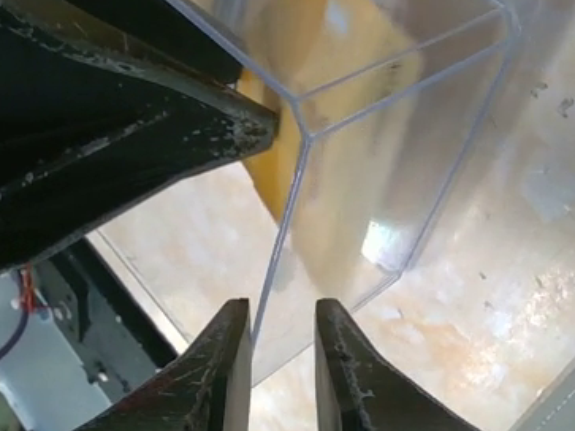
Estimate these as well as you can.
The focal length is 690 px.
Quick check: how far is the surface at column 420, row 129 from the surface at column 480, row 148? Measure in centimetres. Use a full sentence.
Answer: Between the surface at column 420, row 129 and the surface at column 480, row 148, the distance is 1.6 centimeters.
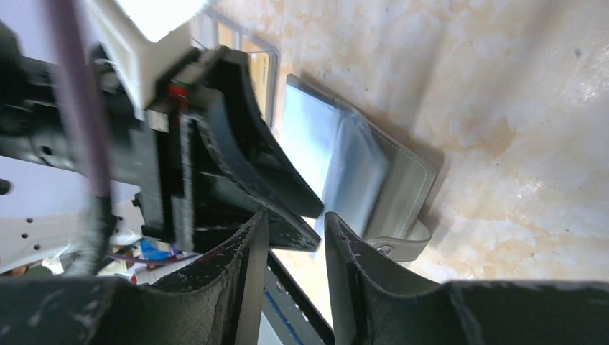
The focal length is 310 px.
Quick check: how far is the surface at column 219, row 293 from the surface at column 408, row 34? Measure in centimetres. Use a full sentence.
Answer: Between the surface at column 219, row 293 and the surface at column 408, row 34, the distance is 17.7 centimeters.
